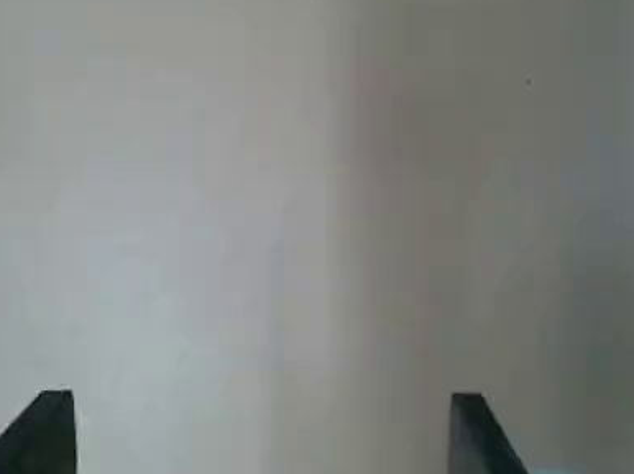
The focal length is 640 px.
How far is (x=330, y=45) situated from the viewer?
55.5cm

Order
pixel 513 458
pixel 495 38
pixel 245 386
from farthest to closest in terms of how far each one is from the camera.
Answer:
pixel 245 386 → pixel 495 38 → pixel 513 458

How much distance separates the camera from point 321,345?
596 millimetres

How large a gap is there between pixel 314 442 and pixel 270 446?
0.137 ft

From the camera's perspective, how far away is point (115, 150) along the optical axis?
0.558 meters

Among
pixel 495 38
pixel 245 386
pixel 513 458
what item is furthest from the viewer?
pixel 245 386

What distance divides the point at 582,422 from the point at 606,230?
185 mm

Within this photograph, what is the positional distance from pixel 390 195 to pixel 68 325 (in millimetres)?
316

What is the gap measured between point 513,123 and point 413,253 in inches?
5.83

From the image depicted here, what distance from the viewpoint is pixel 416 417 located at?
0.611 meters

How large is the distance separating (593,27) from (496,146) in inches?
5.43

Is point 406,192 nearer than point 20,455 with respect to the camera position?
No

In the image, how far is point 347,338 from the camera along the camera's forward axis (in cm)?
59.6

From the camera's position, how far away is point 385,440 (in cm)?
61.3

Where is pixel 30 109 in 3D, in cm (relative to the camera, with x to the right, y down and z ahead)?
(-25.3, -11.3, 54.9)

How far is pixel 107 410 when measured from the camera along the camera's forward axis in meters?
0.595

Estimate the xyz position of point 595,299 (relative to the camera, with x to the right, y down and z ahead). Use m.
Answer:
(0.259, 0.057, 0.604)

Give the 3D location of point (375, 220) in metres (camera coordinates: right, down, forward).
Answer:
(0.053, -0.016, 0.581)

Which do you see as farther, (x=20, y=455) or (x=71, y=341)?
(x=71, y=341)

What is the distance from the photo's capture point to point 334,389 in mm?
603

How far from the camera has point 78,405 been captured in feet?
1.943

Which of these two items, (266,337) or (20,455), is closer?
(20,455)

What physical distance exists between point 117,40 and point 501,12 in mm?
341
